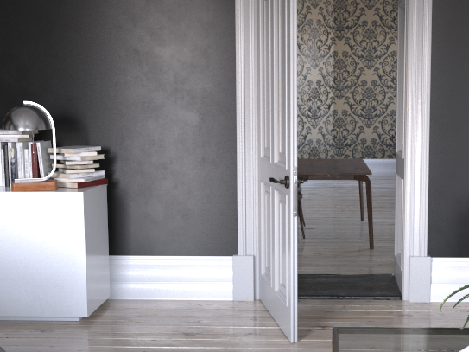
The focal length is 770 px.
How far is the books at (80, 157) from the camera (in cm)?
539.1
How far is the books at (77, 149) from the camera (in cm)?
536.5
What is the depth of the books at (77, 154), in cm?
540.8
